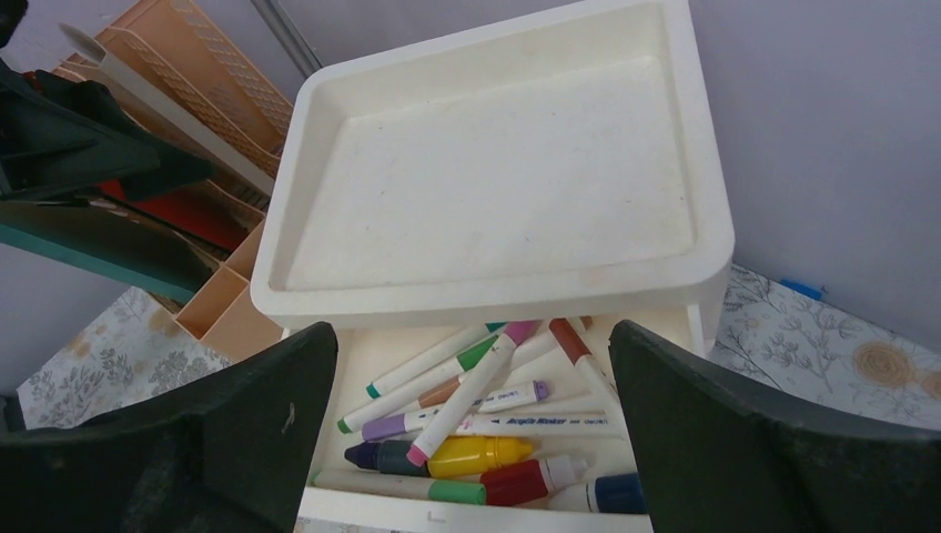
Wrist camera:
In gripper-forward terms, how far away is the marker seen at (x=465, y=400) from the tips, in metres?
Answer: 0.039 metres
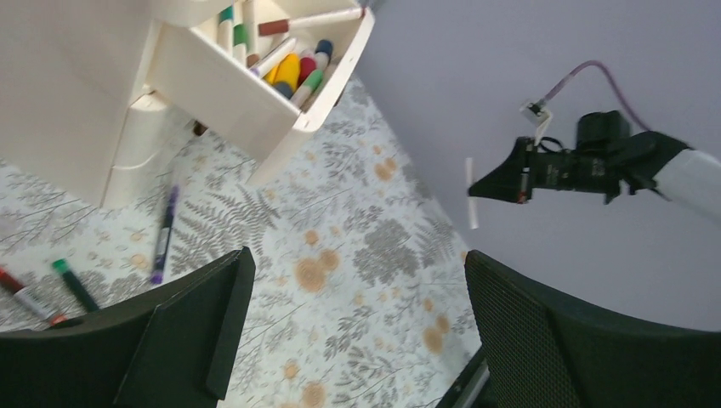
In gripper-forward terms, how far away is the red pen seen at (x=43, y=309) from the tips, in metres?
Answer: 0.040 metres
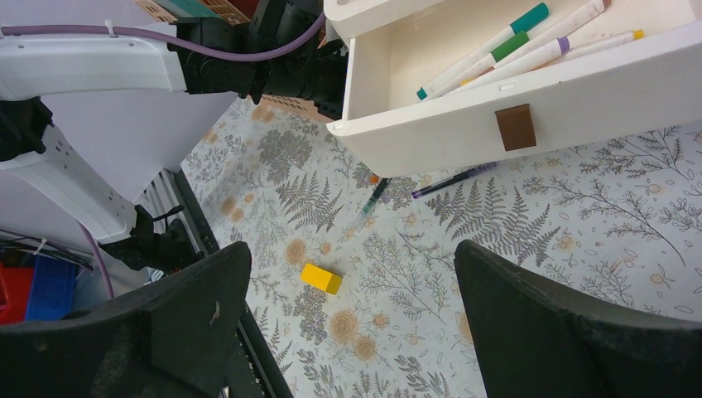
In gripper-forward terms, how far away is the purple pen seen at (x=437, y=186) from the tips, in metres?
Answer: 0.236 metres
